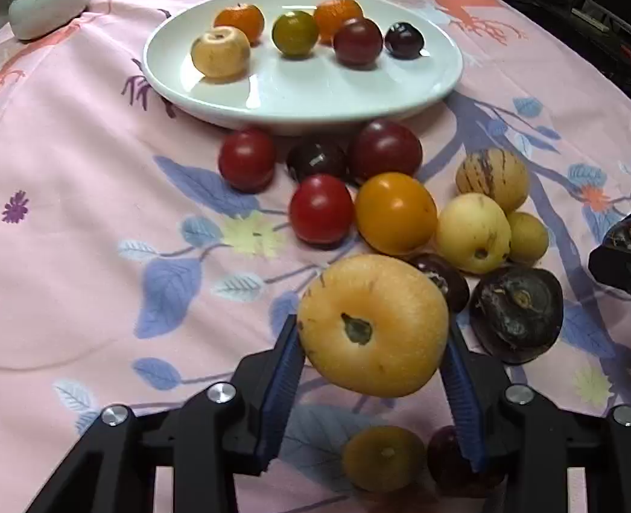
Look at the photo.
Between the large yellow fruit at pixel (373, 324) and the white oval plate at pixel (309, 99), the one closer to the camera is the large yellow fruit.
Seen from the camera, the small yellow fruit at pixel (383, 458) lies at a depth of 106mm.
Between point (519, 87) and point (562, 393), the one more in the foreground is point (562, 393).
